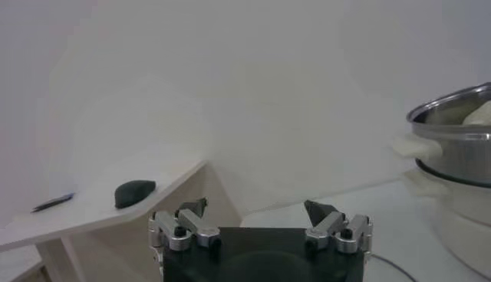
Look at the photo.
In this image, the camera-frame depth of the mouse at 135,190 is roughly 50.0 centimetres.
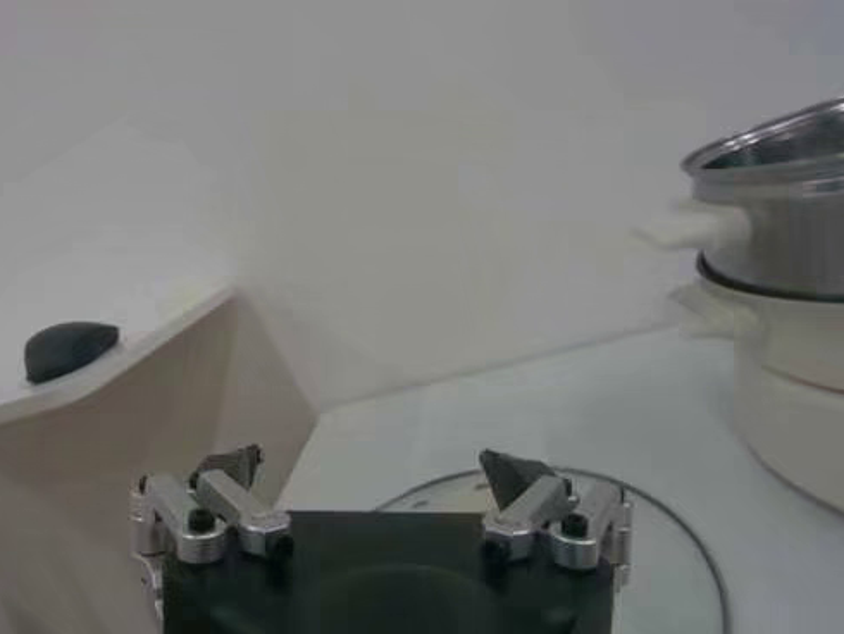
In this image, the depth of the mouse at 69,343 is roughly 49.5 centimetres.
